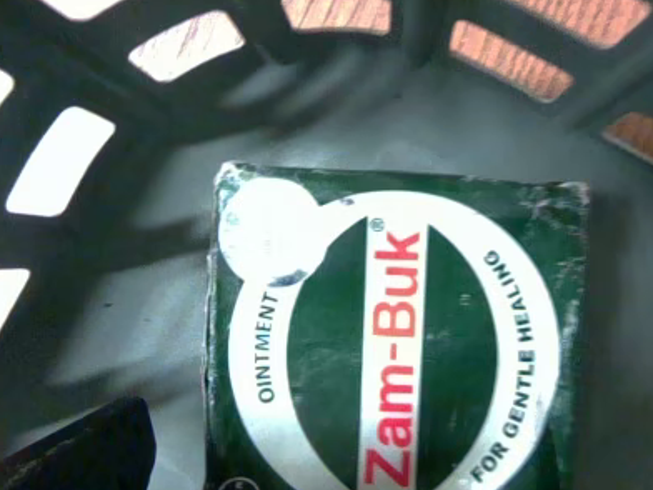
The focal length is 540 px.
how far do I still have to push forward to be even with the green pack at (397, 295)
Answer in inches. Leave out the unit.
0.3
